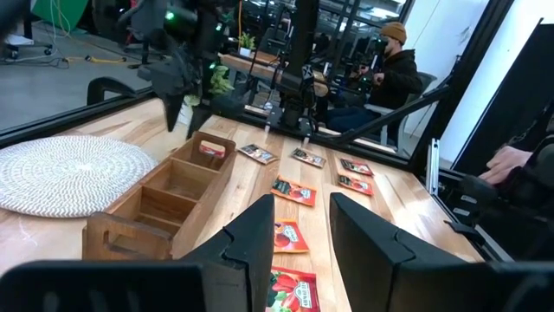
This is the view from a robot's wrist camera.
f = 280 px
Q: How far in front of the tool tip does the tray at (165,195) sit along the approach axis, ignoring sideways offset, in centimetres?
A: 18.0 centimetres
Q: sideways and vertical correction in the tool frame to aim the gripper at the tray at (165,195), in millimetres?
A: left: 136 millimetres / down: 88 millimetres
